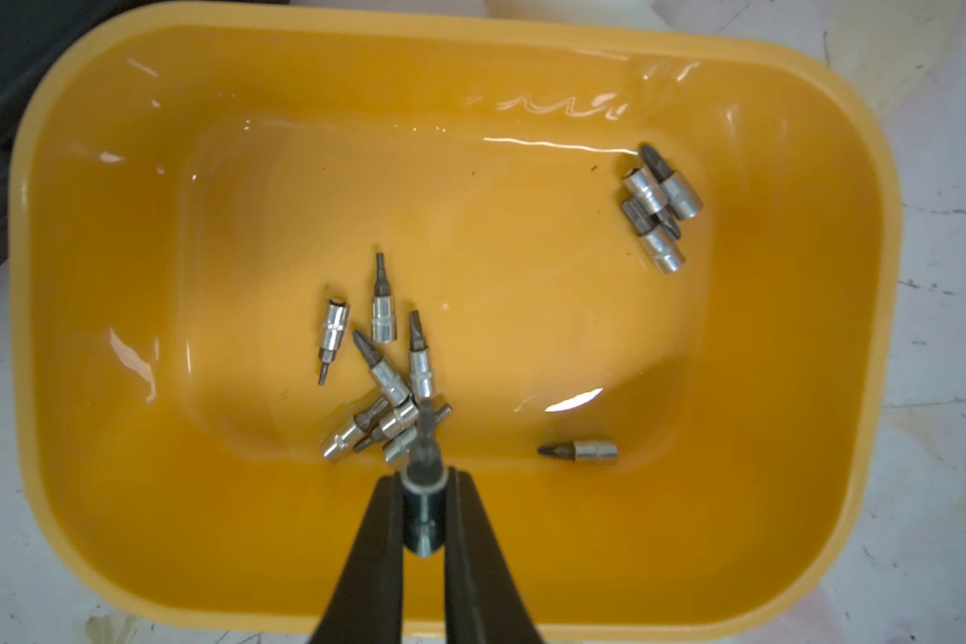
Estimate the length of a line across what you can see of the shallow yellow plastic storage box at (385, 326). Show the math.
Physical size ≈ 24.4 cm
Endpoints: (11, 302), (887, 359)
Size in pixels = √((887 - 11)² + (359 - 302)²) = 878 px
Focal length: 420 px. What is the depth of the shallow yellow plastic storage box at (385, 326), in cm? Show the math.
Depth = focal length · physical size / size in pixels = 420 · 24.4 / 878 = 11.7 cm
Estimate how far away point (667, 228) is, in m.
0.173
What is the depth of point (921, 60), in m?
0.179
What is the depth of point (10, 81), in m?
0.111
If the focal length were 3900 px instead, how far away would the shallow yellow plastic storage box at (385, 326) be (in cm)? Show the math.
Depth = focal length · physical size / size in pixels = 3900 · 24.4 / 878 = 108.4 cm
